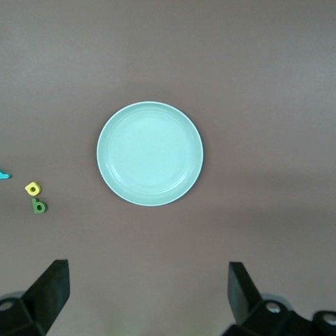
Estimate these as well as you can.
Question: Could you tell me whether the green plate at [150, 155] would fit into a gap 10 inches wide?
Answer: yes

